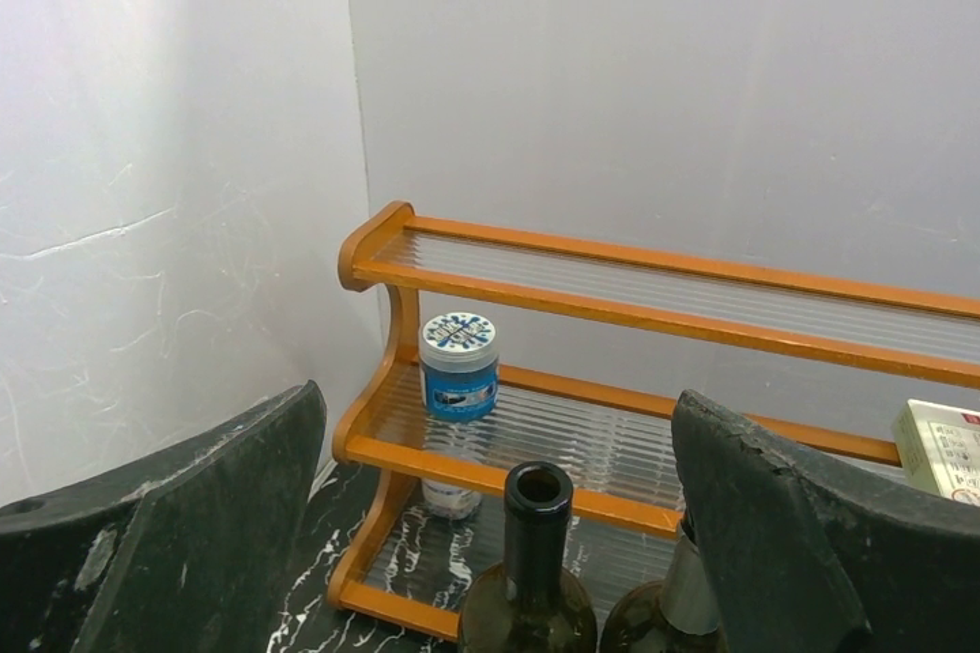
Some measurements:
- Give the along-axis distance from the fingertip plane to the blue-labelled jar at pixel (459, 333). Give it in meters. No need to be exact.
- about 0.21 meters
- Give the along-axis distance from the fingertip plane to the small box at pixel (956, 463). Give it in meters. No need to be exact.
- about 0.11 meters
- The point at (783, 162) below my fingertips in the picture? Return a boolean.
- false
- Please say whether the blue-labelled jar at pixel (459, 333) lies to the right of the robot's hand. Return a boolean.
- false
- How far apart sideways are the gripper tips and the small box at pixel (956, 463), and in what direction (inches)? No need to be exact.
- right: 13 inches
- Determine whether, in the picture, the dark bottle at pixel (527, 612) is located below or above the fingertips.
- below
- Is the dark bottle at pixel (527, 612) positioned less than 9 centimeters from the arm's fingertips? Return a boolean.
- false
